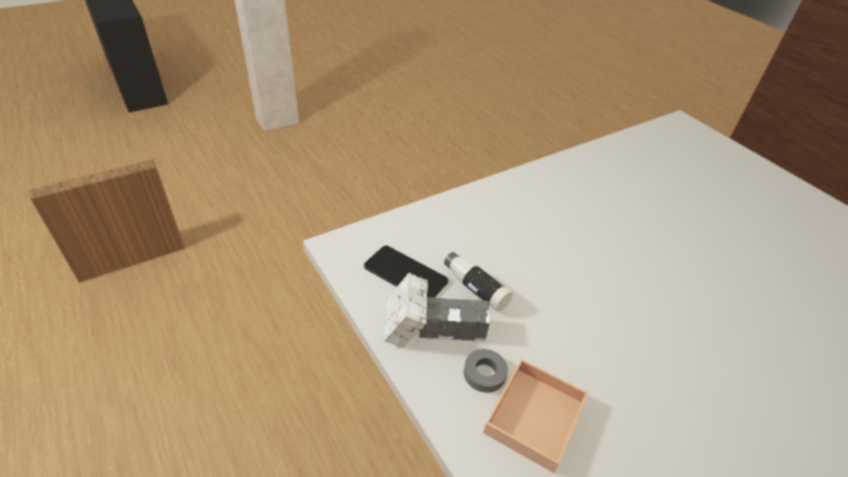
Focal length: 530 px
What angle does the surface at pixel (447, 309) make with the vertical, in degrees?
90°
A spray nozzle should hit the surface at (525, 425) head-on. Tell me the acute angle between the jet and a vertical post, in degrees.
0°
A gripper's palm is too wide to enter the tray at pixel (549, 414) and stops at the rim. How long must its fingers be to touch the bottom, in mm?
26 mm
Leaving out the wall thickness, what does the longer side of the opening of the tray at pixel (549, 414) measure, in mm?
118 mm
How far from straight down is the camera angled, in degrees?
47°
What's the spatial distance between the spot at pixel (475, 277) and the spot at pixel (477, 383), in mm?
195 mm
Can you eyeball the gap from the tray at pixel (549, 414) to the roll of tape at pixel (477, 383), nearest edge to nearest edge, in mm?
7 mm
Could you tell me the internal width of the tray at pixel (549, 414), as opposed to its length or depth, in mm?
101 mm
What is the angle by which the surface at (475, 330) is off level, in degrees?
90°
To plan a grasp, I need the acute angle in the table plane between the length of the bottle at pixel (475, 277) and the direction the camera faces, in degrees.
45°
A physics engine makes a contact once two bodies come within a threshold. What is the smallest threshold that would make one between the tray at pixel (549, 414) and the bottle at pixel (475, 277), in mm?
106 mm
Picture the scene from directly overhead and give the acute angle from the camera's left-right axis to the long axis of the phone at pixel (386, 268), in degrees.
34°
